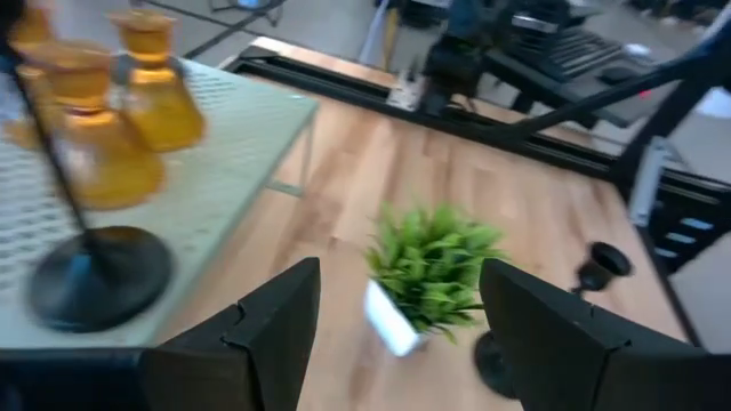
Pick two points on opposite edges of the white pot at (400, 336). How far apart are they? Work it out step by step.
Actual span ≈ 6.5 cm
Edge pixels: (365, 297), (413, 349)
Span in the image = √((413 − 365)² + (349 − 297)²) = 71 px
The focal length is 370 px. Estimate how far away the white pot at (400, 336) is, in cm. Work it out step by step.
Depth = focal length × actual span / span in the image = 370 × 6.5 / 71 = 33.9 cm
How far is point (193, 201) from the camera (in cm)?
26.5
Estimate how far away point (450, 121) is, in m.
0.674
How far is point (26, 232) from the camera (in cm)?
22.0
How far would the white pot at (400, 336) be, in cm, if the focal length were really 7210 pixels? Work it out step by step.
Depth = focal length × actual span / span in the image = 7210 × 6.5 / 71 = 660.1 cm
